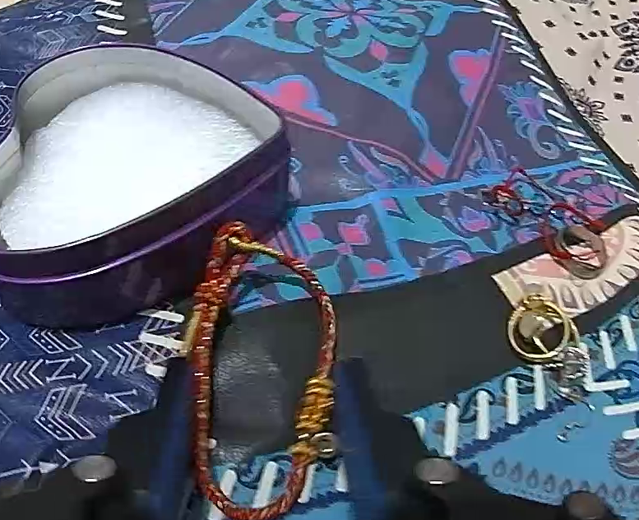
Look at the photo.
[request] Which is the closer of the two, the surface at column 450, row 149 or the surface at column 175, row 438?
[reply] surface at column 175, row 438
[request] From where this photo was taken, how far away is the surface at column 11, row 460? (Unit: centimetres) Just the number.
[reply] 10.1
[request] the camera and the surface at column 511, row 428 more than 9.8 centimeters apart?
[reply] Yes.
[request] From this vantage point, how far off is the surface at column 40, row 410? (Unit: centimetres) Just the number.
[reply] 11.1
